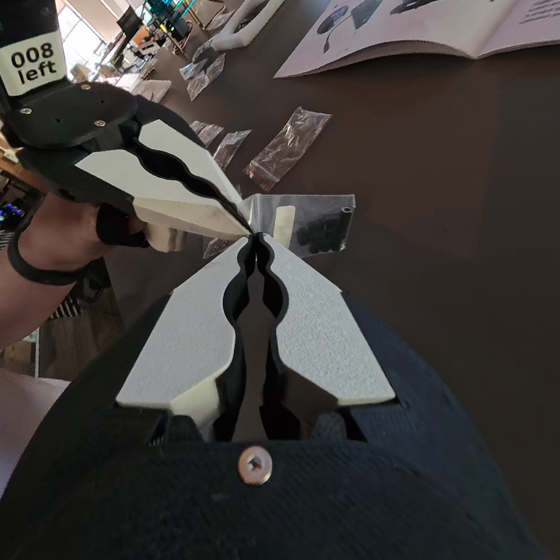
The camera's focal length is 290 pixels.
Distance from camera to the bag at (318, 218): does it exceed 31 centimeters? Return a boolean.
False
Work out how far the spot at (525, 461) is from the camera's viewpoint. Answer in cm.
It's 10.0 centimeters away.
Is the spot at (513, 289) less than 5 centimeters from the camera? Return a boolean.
False
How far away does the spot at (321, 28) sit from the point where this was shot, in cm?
Maybe 29.4 centimeters.
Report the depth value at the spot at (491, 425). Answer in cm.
The camera is 10.7 centimeters from the spot at (491, 425).
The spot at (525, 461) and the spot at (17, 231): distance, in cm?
Roughly 33.0 centimeters.
